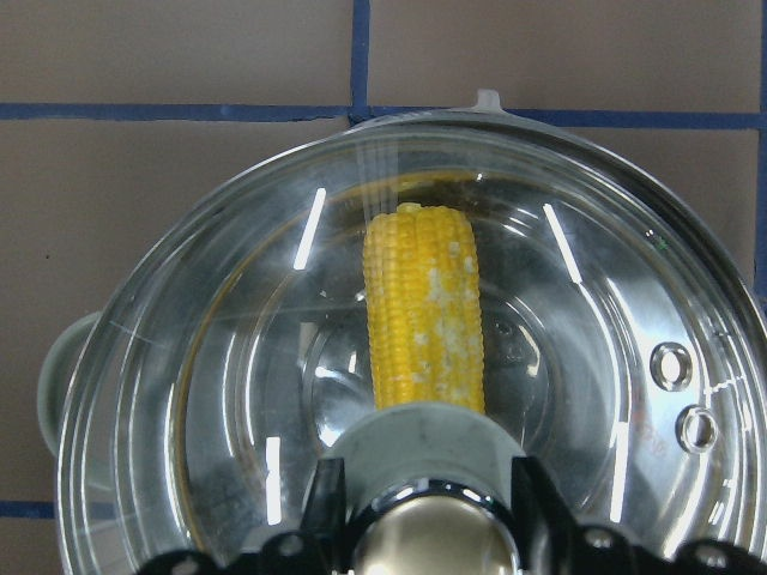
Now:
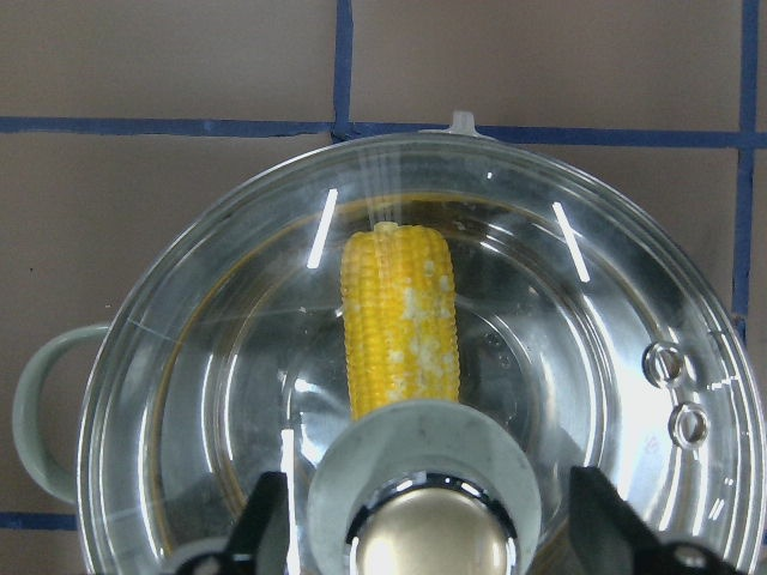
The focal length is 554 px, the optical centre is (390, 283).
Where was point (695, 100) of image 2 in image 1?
[716, 81]
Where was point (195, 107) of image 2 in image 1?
[212, 92]
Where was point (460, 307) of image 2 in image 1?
[484, 289]
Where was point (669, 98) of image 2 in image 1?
[689, 80]
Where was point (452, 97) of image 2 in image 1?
[470, 80]
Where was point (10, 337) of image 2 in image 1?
[28, 325]
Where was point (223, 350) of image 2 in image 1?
[246, 333]
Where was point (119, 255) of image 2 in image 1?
[136, 242]
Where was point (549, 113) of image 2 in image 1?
[568, 95]
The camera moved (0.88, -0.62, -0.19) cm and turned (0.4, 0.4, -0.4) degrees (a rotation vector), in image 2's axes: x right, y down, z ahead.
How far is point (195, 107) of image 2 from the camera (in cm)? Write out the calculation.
Match in image 1: (212, 92)
Lens distortion: small
Without the rotation = (212, 92) rotated by (-0.4, -0.4, 0.4) degrees = (209, 95)
Disparity in x = 209 - 195 = 14 px
Pixels from centre = 209 - 390 = -181 px
Depth = (focal length * move right - pixels from centre * move ahead) / disparity = (554 * 0.88 - (-181) * (-0.19)) / 14 = (487.52 - 34.39) / 14 = 453.13 / 14 = 32.4 cm
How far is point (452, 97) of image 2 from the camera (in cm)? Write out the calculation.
Match in image 1: (470, 80)
Lens distortion: small
Without the rotation = (470, 80) rotated by (-0.4, -0.4, 0.4) degrees = (467, 85)
Disparity in x = 467 - 452 = 15 px
Pixels from centre = 467 - 390 = 77 px
Depth = (focal length * move right - pixels from centre * move ahead) / disparity = (554 * 0.88 - 77 * (-0.19)) / 15 = (487.52 - (-14.63)) / 15 = 502.15 / 15 = 33.5 cm
